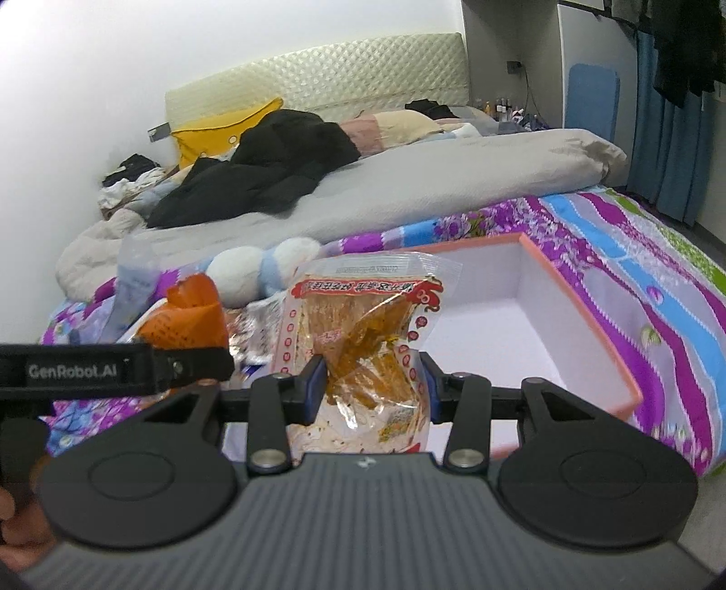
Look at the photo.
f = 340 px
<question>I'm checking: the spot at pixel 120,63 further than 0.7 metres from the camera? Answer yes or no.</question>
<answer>Yes.</answer>
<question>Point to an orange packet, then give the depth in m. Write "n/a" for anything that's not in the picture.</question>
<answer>190,317, 0.152 metres</answer>
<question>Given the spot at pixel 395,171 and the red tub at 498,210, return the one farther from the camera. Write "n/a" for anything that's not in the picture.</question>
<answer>n/a</answer>
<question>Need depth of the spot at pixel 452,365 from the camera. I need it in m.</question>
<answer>0.422 metres.</answer>
